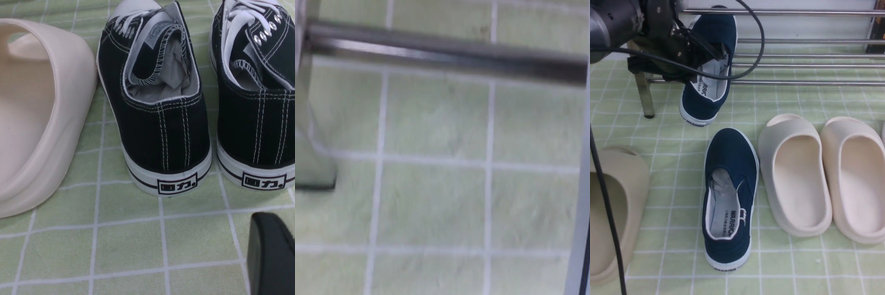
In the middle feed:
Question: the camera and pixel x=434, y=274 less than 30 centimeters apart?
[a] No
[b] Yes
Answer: b

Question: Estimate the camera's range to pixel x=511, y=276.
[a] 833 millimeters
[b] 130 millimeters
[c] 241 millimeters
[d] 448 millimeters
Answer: c

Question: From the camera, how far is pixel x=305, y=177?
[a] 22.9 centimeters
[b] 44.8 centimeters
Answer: a

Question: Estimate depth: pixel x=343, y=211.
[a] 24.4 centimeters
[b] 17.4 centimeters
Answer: a

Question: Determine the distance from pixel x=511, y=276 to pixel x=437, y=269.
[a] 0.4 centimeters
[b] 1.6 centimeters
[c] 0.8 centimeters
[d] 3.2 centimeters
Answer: d

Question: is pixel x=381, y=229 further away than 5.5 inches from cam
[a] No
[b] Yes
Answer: b

